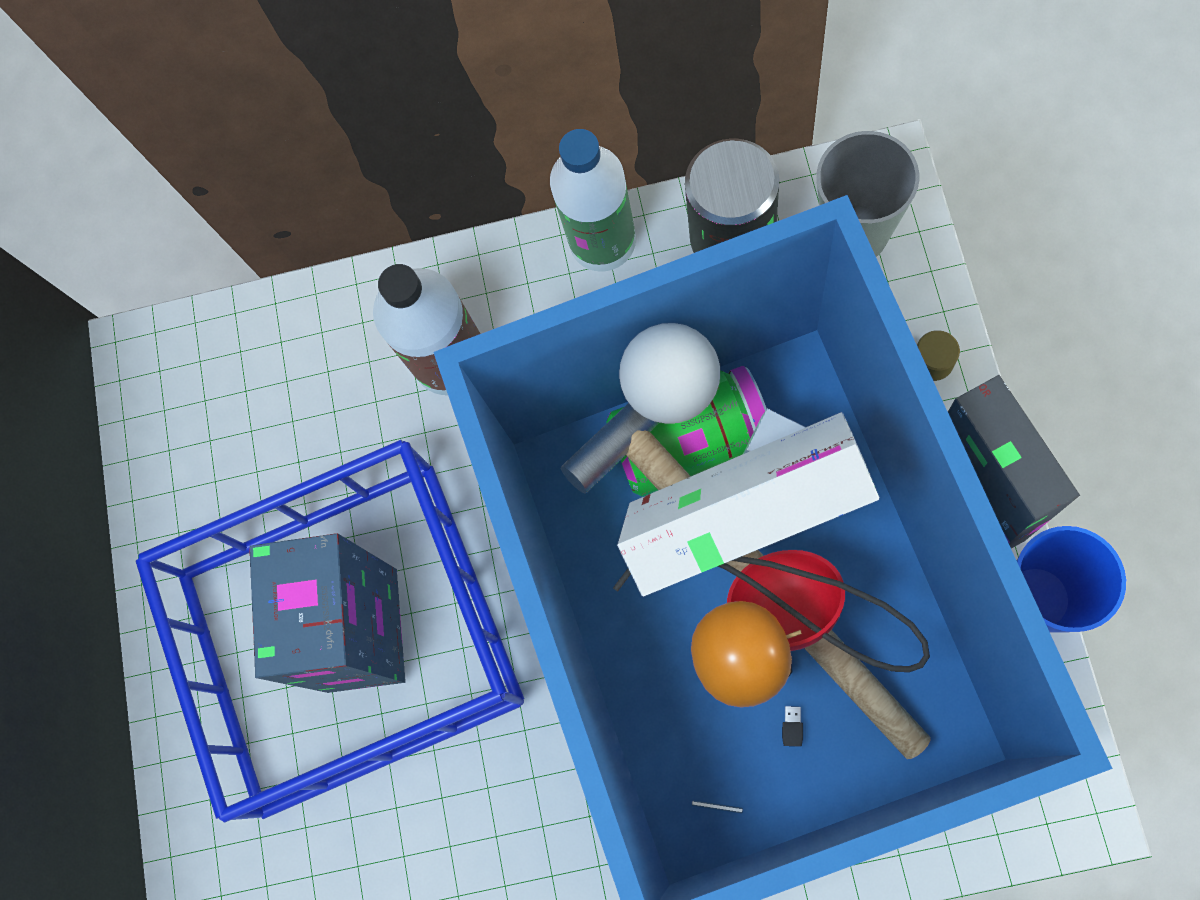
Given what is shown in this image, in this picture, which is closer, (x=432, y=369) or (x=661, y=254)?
(x=432, y=369)

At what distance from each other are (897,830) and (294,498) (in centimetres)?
51.3

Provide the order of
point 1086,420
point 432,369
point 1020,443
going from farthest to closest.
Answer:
point 1086,420
point 432,369
point 1020,443

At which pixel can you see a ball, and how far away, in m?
(669, 373), 0.855 m

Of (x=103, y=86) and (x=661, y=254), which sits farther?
(x=103, y=86)

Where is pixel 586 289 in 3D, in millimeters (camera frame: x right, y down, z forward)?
(-12, -140, 1085)

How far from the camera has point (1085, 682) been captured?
3.143 ft

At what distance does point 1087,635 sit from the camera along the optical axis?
1.589 meters

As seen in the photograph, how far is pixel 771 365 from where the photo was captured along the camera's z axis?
1.046 metres

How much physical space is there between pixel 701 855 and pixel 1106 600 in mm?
354

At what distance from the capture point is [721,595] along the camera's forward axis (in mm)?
1002

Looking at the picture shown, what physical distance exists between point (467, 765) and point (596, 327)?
1.221 ft

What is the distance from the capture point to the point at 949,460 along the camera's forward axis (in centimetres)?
79.1

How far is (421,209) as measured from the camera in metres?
1.671

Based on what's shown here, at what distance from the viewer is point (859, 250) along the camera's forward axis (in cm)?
83.3

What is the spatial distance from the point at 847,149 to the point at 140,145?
82.5 cm

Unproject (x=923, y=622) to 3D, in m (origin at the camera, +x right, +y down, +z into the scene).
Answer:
(0.254, 0.135, 0.979)

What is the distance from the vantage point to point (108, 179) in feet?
6.281
